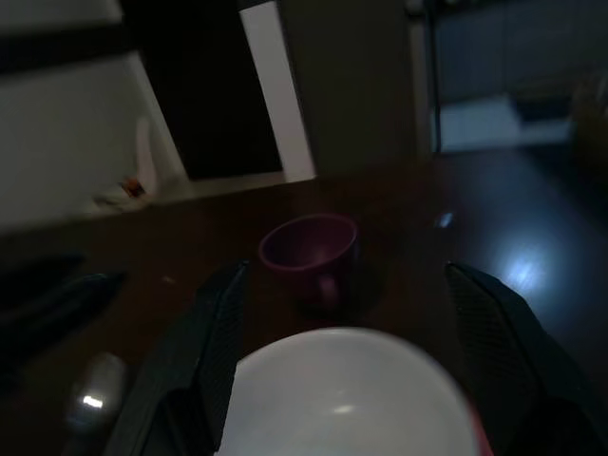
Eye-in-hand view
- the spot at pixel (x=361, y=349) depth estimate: 27.5 centimeters.
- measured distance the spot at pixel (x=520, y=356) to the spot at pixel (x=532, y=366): 0.3 centimeters.
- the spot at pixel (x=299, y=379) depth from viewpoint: 27.0 centimeters.
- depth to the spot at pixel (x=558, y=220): 39.8 centimeters.
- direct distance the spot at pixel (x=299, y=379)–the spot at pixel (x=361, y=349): 4.8 centimeters.
